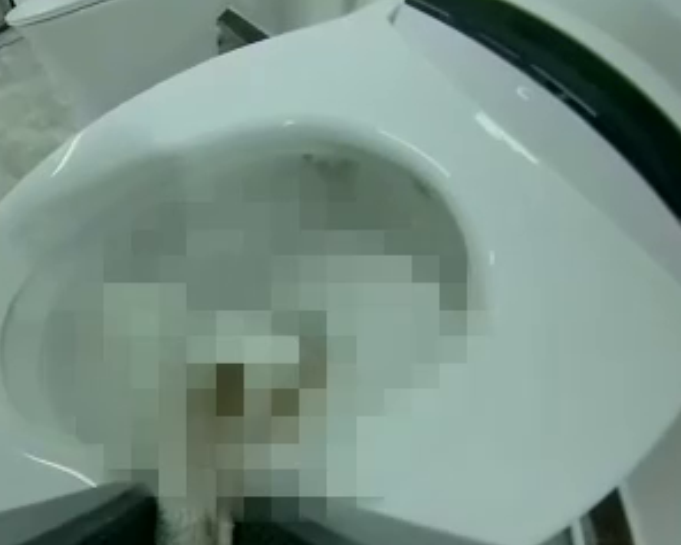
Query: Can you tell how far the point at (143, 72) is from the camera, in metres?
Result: 0.781 m
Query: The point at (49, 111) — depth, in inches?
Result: 36.2 in
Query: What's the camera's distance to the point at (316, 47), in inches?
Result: 11.3 in
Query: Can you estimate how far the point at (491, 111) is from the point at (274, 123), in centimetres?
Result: 15.5 cm
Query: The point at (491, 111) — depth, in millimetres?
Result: 253 mm
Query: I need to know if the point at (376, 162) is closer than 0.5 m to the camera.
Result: yes
